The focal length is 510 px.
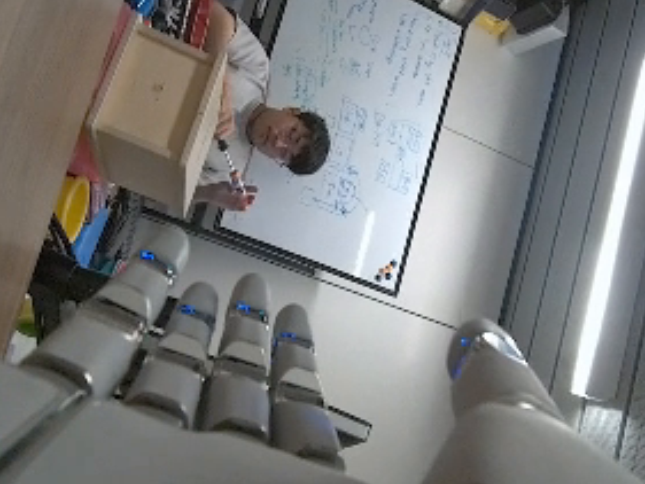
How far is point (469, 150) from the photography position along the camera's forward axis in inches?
102.45

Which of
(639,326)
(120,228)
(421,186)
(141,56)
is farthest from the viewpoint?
(421,186)

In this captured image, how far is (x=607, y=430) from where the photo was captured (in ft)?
5.516

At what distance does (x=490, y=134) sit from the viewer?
2643 millimetres

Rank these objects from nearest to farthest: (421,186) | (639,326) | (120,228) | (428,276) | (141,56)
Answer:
(141,56), (120,228), (639,326), (421,186), (428,276)

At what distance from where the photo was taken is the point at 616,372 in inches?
67.26

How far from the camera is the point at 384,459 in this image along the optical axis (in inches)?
90.49

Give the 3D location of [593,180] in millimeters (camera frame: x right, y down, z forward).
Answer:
(1184, -241, 2227)

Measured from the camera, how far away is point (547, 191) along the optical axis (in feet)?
8.269

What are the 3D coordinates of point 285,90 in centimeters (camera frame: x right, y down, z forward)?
(-14.2, -53.9, 210.2)

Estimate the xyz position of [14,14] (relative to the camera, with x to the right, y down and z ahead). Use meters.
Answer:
(-0.189, -0.126, 0.340)

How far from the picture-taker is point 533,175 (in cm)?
267.7

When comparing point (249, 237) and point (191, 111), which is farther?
point (249, 237)

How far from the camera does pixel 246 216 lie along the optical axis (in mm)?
1993

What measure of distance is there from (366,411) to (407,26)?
1576 millimetres

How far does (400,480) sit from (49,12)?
7.643 ft

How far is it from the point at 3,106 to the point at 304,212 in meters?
1.709

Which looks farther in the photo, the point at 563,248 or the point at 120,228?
the point at 563,248

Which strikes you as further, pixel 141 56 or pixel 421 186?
pixel 421 186

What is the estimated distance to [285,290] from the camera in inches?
90.51

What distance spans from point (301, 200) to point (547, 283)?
1.173 meters

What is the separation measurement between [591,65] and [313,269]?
5.481 ft

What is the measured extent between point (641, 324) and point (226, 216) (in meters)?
1.541
